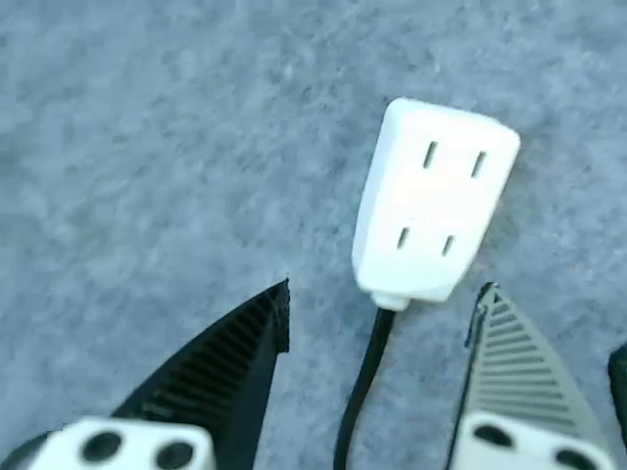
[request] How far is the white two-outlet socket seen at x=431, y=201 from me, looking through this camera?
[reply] 0.112 m
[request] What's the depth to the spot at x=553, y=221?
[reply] 0.132 m
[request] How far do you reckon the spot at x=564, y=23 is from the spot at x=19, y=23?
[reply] 0.138 m
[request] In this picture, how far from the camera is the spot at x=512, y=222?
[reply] 0.133 m
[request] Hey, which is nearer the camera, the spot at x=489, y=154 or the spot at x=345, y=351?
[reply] The spot at x=489, y=154
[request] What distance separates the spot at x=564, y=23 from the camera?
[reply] 0.112 m
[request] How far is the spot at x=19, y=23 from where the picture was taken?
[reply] 0.112 m
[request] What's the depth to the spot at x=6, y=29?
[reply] 0.112 m
